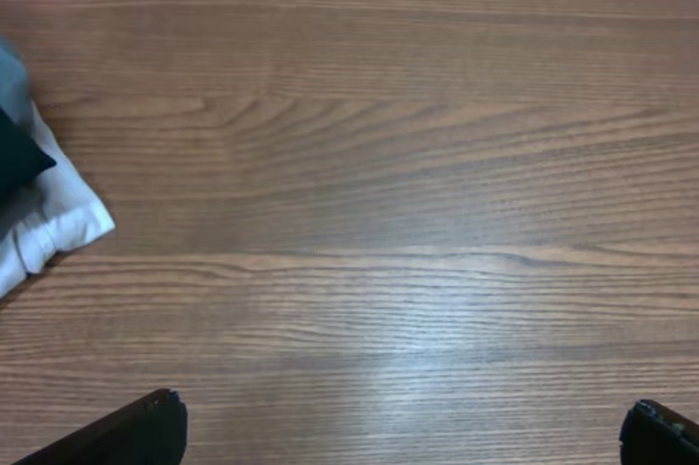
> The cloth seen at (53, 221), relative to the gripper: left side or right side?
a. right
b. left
b.
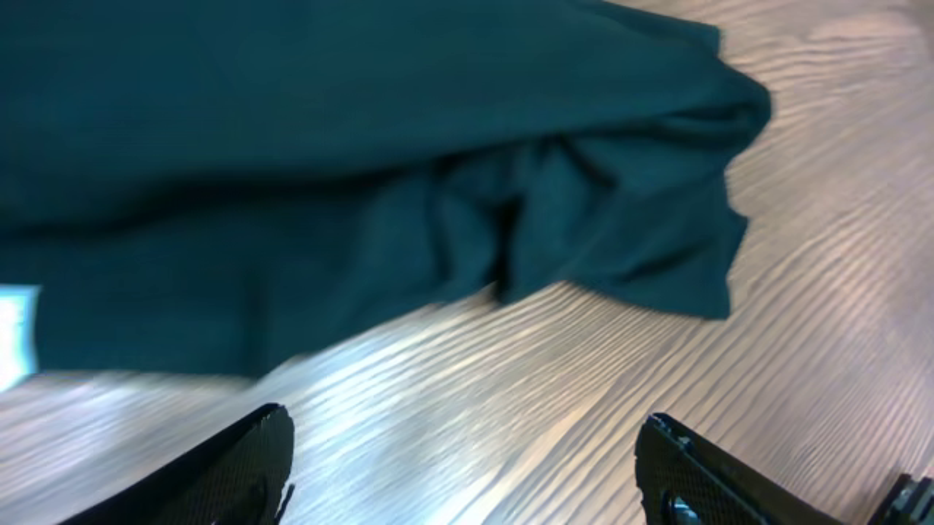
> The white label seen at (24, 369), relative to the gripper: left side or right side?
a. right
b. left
b.
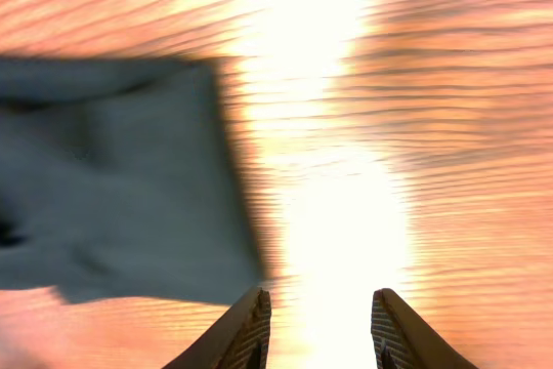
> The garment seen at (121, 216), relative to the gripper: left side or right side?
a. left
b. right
a.
